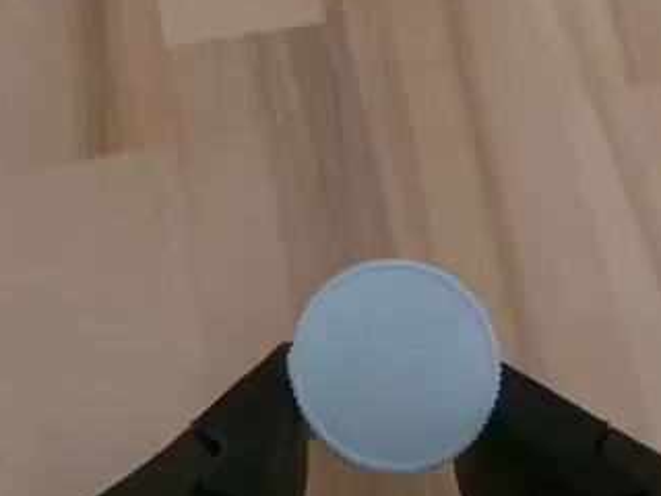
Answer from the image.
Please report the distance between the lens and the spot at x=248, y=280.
5.9 inches
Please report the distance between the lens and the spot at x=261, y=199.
6.1 inches
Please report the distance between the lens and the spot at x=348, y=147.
6.3 inches
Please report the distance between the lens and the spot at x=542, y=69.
6.5 inches
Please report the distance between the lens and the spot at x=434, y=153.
6.3 inches
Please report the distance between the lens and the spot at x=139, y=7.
6.7 inches
